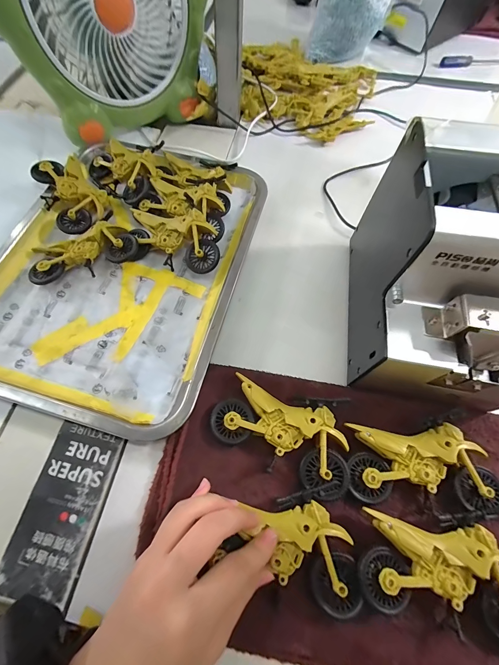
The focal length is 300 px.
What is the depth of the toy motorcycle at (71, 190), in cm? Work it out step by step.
Opposite edges: (45, 160), (83, 233)
True size ≈ 9.9 cm
Size in pixels = √((83 - 45)² + (233 - 160)²) = 82 px
Distance from the camera = focal length · true size / size in pixels = 300 · 9.9 / 82 = 36.2 cm
